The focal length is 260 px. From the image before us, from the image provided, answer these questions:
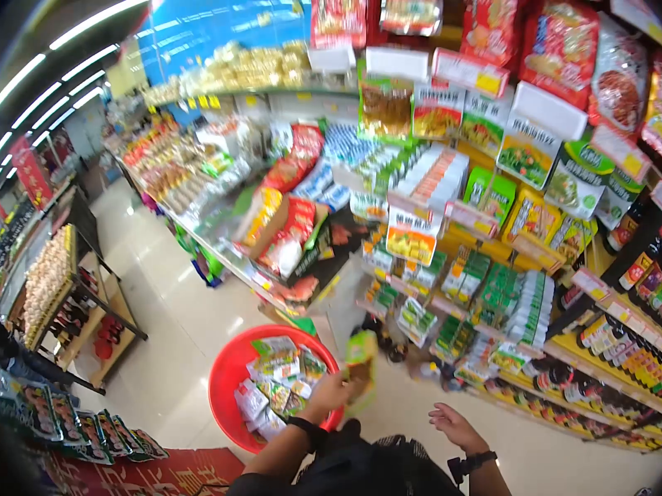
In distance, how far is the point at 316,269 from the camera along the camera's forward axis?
855 mm

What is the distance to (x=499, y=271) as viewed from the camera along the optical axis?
25.64 inches

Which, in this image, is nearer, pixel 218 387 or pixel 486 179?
pixel 486 179

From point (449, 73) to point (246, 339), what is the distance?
1011mm

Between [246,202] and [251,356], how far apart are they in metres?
0.673

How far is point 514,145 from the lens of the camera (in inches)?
14.32

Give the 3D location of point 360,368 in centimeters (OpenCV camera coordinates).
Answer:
(6.7, 28.9, 56.1)

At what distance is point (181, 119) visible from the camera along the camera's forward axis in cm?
206.6

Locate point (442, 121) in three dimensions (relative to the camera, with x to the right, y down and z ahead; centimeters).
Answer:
(23.6, -27.4, 46.2)

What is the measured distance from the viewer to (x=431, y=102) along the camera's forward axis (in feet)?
1.436

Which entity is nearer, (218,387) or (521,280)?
(521,280)

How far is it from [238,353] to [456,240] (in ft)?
2.944

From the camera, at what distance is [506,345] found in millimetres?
553

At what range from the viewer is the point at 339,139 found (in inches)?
45.61

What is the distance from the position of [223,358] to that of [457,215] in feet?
2.899

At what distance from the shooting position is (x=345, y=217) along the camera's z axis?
100.9 centimetres

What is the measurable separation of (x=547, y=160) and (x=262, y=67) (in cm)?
105.1

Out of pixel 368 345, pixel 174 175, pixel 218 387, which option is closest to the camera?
pixel 368 345

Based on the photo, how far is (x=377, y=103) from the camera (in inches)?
20.44

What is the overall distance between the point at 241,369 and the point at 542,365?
48.21 inches

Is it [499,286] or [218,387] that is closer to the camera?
[499,286]

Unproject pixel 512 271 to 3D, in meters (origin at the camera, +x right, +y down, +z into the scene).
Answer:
(0.559, 0.074, 0.640)

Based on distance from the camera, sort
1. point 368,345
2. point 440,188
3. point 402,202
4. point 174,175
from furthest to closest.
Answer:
point 174,175 > point 368,345 > point 440,188 > point 402,202
